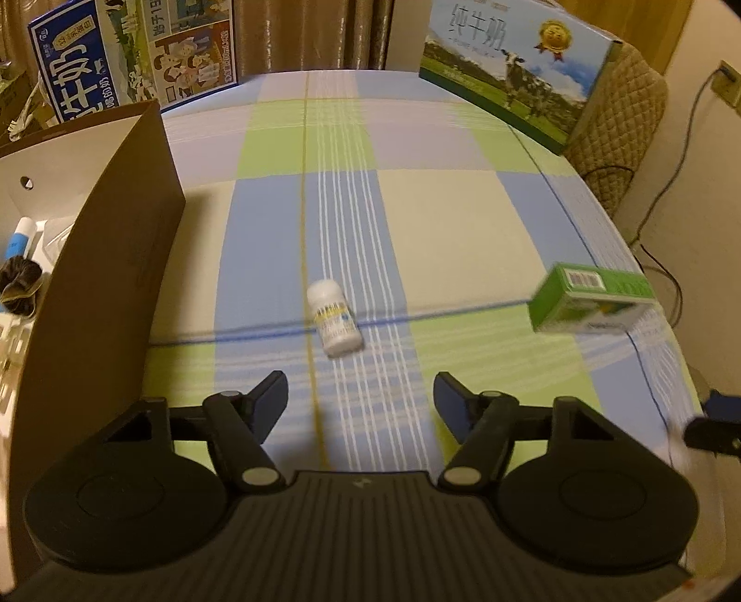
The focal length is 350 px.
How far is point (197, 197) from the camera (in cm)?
30.3
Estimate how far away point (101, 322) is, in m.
0.156
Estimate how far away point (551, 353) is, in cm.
24.7
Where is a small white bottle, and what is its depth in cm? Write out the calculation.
Location: (338, 331)
Edge pixels: (321, 280), (346, 353)
Apparent size = sqrt((346 - 321)^2 + (353 - 280)^2) = 77 px
Physical size ≈ 5.2 cm
Depth = focal length * physical size / apparent size = 350 * 5.2 / 77 = 23.6 cm
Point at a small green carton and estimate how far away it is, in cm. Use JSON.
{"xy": [577, 297], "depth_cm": 21.8}
